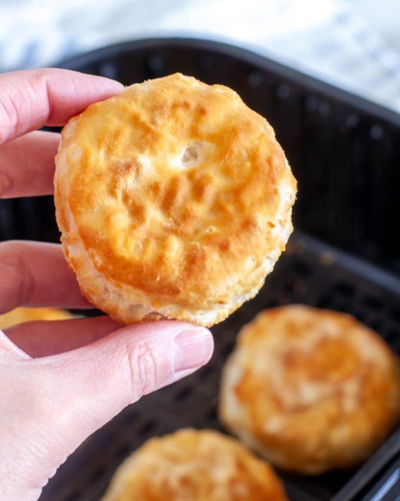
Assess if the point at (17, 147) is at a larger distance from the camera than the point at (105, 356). Yes
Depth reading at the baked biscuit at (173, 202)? 32.0 cm
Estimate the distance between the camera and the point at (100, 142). 32.4 cm
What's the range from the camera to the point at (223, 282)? 31.2 cm
